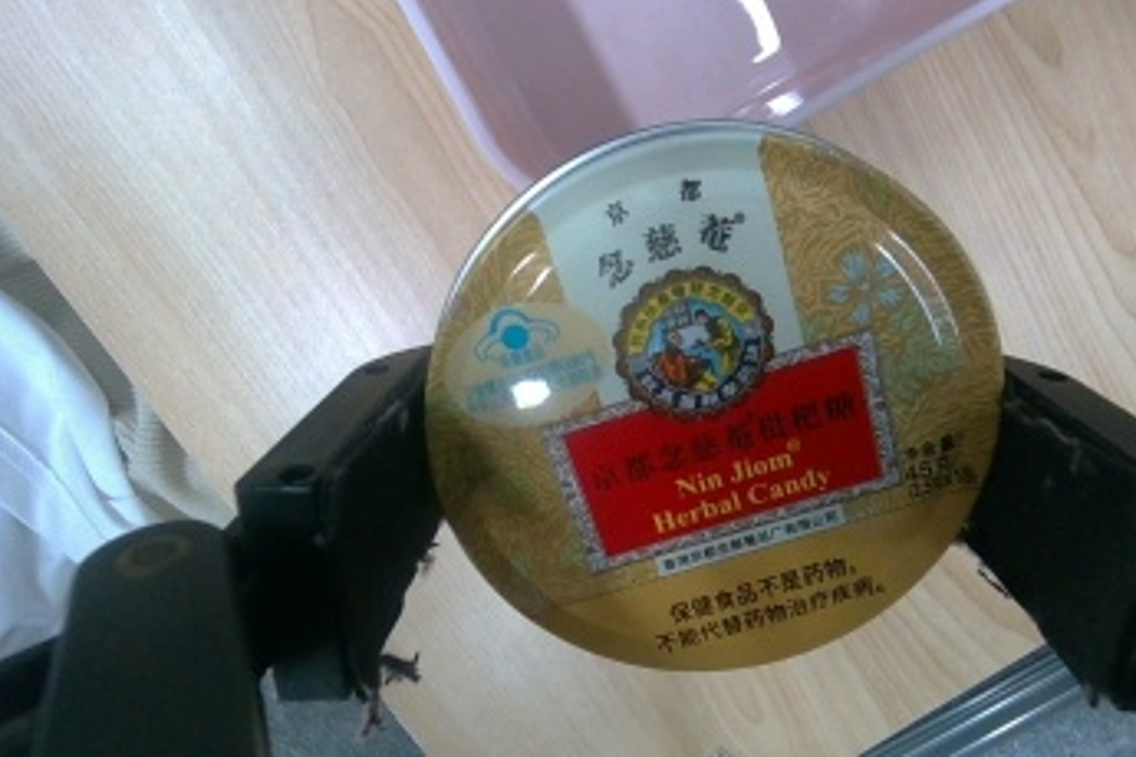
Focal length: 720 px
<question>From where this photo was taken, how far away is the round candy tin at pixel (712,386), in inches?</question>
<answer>Approx. 3.2 in.</answer>
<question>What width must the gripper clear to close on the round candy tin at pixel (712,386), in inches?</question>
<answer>Approx. 2.6 in.</answer>
